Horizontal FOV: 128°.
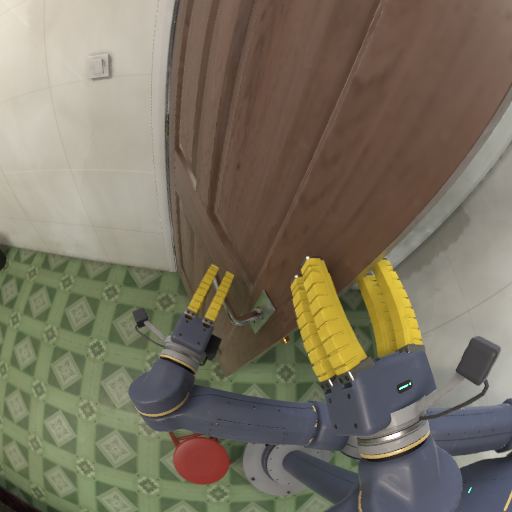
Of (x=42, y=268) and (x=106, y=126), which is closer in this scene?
(x=106, y=126)

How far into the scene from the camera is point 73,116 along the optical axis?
1.870ft

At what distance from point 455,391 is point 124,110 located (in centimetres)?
202.0

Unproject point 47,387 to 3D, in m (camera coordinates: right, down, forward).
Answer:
(-1.309, 0.825, 0.836)

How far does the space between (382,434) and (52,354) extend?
1.720 metres

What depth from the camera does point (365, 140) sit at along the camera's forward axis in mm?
148

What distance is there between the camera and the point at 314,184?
0.704ft

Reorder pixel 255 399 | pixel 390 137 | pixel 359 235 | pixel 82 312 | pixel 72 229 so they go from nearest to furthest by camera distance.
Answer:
pixel 390 137 → pixel 359 235 → pixel 255 399 → pixel 72 229 → pixel 82 312

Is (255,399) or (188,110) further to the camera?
(188,110)

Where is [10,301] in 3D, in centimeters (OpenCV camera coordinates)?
(-189.0, 35.0, 100.5)

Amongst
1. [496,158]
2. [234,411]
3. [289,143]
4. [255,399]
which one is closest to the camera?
[289,143]

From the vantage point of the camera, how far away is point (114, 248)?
4.224ft

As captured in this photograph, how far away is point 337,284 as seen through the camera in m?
0.227

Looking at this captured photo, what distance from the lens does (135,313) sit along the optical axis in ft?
1.100

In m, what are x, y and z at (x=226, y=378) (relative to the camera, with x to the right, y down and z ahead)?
(-0.174, 0.723, 1.214)

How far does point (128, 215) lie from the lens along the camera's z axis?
105.3 cm

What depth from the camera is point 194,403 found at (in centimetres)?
26.0

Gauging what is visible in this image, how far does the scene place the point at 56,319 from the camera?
3.595 feet

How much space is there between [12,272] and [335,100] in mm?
2309

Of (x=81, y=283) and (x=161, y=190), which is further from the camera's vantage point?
(x=81, y=283)

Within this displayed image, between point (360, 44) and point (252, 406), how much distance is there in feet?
1.404

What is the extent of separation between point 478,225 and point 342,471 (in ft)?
4.364

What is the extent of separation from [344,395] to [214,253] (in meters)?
0.496
